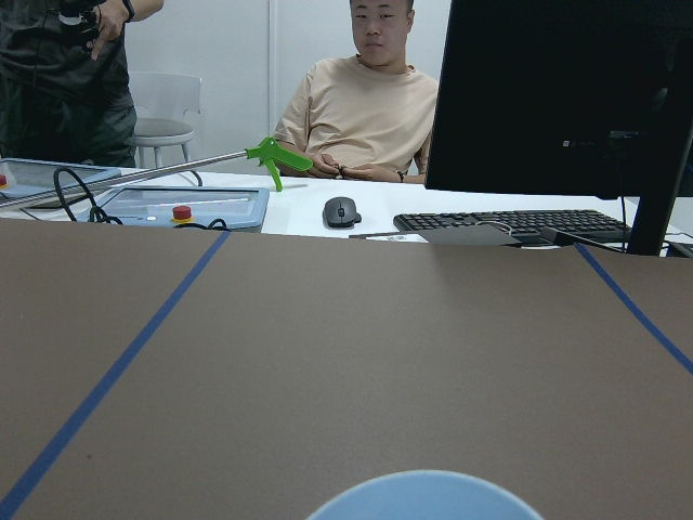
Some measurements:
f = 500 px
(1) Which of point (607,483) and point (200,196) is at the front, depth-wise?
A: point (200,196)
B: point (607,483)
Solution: B
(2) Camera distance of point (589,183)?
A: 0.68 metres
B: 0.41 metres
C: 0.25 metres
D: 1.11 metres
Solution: A
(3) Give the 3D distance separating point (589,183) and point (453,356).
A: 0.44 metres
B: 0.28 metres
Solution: A
